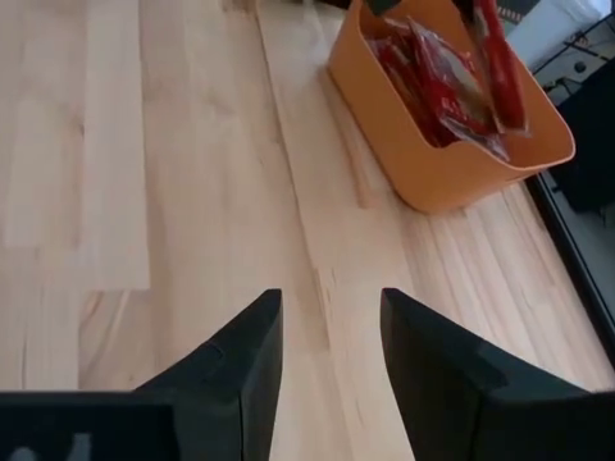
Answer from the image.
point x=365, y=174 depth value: 18.2 inches
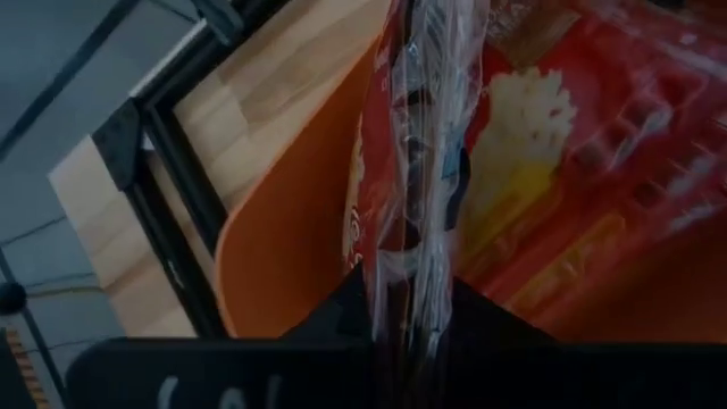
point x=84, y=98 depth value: 58.2 inches
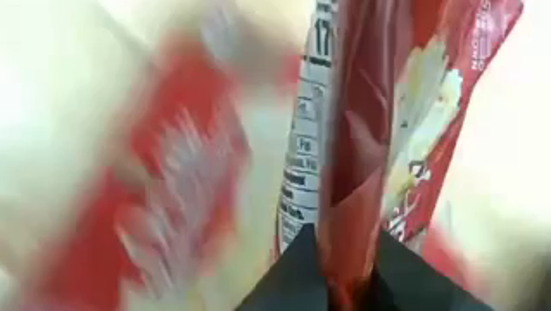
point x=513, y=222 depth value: 12.1 inches
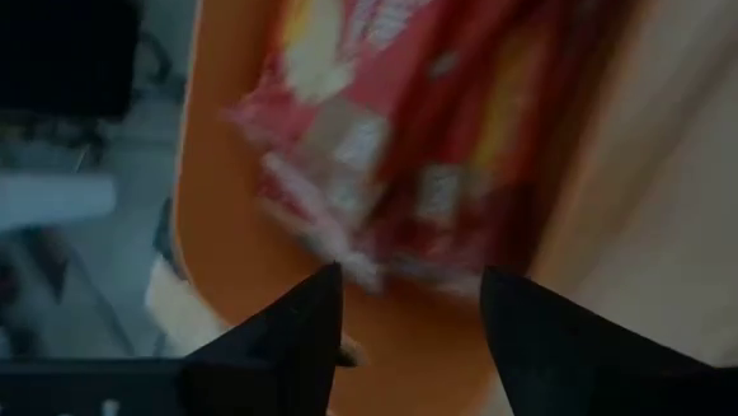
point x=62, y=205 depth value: 84.0 inches
